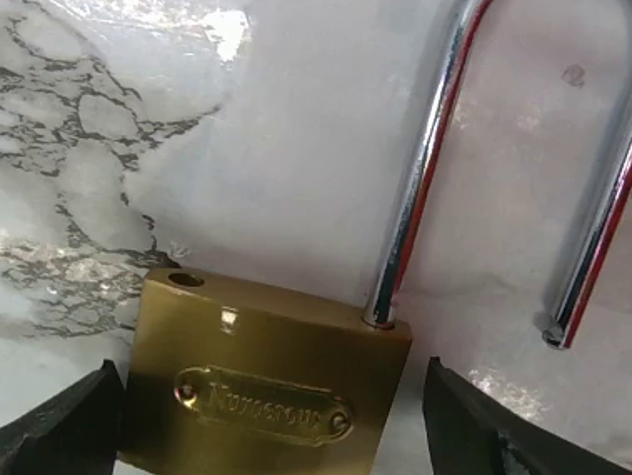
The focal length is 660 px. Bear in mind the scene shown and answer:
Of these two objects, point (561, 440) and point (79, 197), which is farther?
point (79, 197)

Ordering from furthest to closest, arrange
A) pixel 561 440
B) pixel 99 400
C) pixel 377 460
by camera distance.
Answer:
pixel 377 460, pixel 99 400, pixel 561 440

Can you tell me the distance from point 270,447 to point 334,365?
0.023 metres

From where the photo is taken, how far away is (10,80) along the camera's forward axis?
134 mm

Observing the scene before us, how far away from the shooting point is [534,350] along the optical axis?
148 mm

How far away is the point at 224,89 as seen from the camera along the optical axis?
0.440ft

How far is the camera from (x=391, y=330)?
13.8 cm

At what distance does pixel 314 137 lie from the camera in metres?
0.136

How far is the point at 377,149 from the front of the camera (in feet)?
0.449

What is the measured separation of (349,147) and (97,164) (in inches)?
2.07

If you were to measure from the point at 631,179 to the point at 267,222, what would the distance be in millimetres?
76

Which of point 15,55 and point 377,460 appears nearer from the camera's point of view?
point 15,55

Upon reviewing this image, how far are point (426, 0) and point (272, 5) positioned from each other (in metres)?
0.029

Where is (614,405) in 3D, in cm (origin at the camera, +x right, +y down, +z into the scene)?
(7.0, 3.9, 15.2)

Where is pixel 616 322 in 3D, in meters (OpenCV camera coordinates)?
(0.067, 0.019, 0.146)

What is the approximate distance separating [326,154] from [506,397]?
2.77 inches

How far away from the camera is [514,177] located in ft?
0.454

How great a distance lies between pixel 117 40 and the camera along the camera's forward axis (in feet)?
0.432

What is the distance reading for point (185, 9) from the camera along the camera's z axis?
130 millimetres

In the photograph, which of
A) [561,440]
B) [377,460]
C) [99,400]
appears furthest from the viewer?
[377,460]

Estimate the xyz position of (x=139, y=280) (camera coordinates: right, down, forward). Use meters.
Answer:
(-0.039, 0.010, 0.144)
